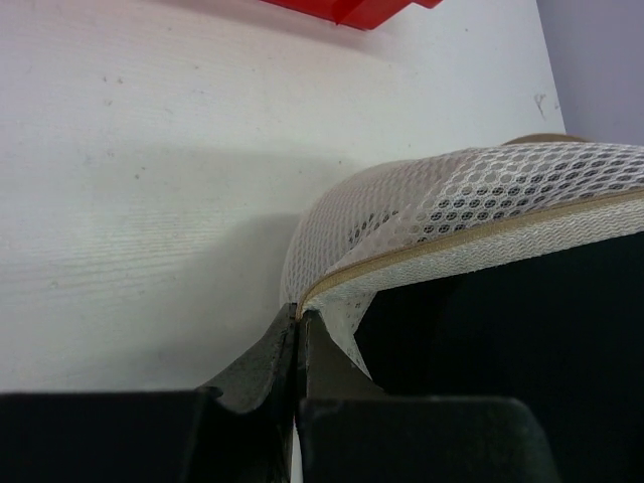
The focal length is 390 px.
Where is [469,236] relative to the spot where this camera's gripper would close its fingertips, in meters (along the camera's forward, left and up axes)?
(-0.035, -0.049, 0.027)

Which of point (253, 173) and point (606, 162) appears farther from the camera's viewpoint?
point (253, 173)

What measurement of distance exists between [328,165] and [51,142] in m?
0.187

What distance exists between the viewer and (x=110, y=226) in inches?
8.33

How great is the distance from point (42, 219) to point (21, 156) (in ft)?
0.108

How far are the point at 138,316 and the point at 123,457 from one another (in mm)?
204

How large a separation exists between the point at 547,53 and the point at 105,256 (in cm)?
80.3

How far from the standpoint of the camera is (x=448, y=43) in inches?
18.90

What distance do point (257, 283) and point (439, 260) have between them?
16.6 centimetres

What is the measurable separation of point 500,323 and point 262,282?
0.486ft

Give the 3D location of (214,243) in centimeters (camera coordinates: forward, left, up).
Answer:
(24.8, 7.2, 0.1)

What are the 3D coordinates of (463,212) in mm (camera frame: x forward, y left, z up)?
(127, -44, 10)

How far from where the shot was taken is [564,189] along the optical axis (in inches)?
4.84

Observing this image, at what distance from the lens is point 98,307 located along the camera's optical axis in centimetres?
20.1

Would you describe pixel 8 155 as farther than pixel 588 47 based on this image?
No

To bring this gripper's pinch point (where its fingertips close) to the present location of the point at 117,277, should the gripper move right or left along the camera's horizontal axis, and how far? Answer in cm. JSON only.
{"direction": "left", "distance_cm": 10.5}

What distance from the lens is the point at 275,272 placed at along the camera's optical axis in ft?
0.889

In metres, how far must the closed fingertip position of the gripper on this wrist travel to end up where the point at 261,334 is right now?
0.119

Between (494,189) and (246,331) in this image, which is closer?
(494,189)

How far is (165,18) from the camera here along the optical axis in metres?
0.253

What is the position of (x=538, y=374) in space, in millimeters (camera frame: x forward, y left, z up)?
(189, -102, -63)

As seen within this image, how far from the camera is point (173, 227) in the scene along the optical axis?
0.233 meters

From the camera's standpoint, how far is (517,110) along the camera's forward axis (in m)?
0.575

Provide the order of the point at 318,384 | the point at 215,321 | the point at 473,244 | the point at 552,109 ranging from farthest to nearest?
the point at 552,109 > the point at 215,321 > the point at 473,244 > the point at 318,384

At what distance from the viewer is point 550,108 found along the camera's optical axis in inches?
26.13

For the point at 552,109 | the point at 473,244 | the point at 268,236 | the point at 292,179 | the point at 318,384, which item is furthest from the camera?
the point at 552,109

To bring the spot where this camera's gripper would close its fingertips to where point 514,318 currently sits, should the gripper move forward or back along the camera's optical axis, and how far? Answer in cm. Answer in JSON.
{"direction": "forward", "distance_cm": 4.5}
